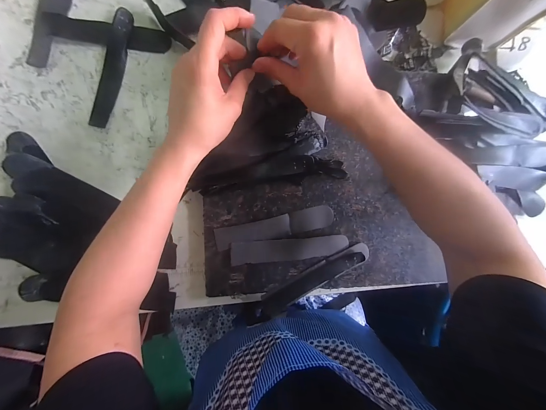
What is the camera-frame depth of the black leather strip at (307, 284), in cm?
36.7
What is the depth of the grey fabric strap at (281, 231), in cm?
36.2
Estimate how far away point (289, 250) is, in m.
0.36
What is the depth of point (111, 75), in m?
0.34
